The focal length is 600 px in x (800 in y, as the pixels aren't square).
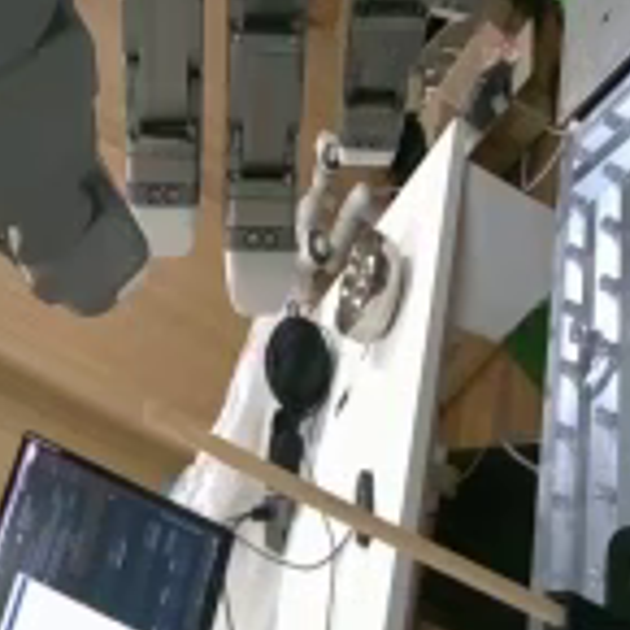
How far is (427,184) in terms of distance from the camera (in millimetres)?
761

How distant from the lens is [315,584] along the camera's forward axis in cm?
74.0

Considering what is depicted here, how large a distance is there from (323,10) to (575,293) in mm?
3370

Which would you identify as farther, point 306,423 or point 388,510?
point 306,423

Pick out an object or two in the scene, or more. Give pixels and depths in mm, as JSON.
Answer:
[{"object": "thin wooden chopstick", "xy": [358, 514], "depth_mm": 180}]

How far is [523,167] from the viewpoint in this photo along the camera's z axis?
215.8 centimetres

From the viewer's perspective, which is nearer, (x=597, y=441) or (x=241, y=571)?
(x=597, y=441)

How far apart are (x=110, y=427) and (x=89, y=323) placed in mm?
367

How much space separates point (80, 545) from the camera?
0.831 metres

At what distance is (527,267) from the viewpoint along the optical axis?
74.3cm

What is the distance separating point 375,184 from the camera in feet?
10.801

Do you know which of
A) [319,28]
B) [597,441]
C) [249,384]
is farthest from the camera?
[319,28]

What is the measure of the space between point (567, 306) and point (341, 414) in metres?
0.530

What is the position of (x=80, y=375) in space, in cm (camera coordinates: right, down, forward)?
(-96.8, 19.0, 239.2)

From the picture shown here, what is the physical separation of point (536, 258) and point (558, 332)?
45.4 centimetres

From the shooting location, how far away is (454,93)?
2.246 meters

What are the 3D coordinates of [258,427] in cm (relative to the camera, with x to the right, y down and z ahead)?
(-9.7, 14.2, 101.1)

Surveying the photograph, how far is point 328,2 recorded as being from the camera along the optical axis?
336.2cm
